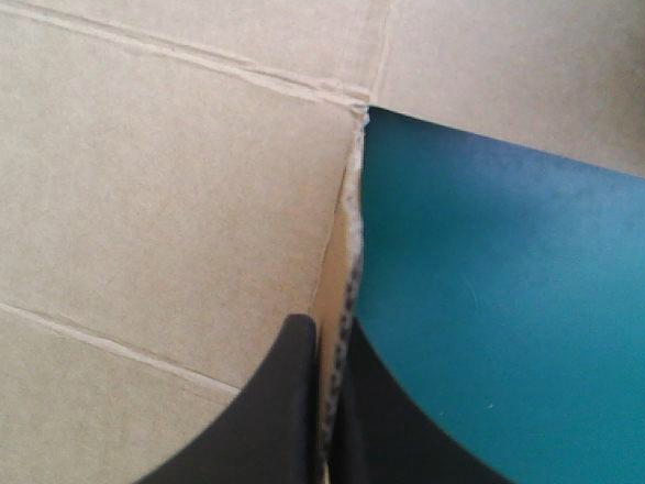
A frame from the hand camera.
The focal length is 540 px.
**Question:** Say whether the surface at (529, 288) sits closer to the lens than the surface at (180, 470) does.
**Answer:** No

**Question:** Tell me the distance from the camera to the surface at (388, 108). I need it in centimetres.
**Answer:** Along the camera's viewing axis, the surface at (388, 108) is 16.1 cm out.

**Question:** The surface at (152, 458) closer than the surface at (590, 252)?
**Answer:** No

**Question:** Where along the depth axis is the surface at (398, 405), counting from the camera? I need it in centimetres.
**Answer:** The range from the camera to the surface at (398, 405) is 8.5 cm.

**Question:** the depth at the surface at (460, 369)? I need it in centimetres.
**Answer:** Measured from the camera, the surface at (460, 369) is 18.5 cm away.

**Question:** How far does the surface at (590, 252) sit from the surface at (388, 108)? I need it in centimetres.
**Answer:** The actual distance between the surface at (388, 108) and the surface at (590, 252) is close to 7.5 cm.

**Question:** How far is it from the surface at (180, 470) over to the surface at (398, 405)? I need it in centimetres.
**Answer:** distance from the surface at (180, 470) to the surface at (398, 405) is roughly 3.4 cm

